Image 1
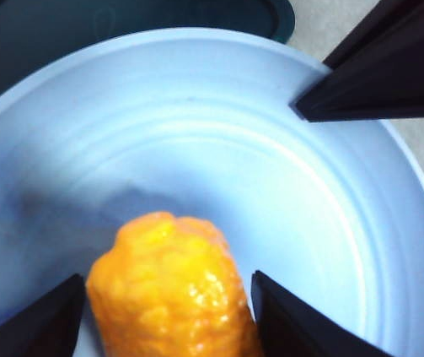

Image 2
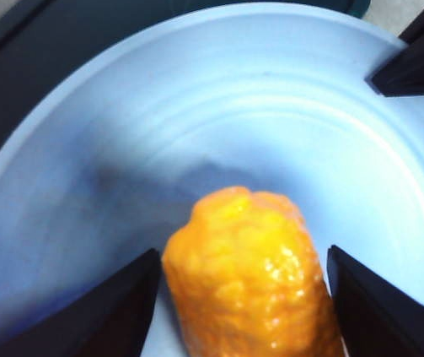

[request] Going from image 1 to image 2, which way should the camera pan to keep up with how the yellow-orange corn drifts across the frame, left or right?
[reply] Right.
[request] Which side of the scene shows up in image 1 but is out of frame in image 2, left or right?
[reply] Right.
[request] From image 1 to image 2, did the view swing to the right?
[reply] No.
